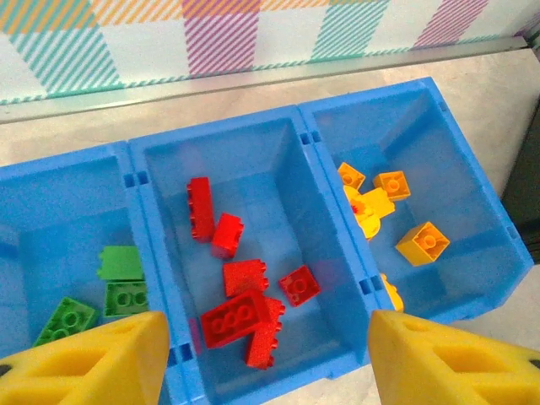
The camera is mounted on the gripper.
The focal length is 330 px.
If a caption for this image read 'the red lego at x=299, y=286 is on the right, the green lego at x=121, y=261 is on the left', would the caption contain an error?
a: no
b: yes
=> a
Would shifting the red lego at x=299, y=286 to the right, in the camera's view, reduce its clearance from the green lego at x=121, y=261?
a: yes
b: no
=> b
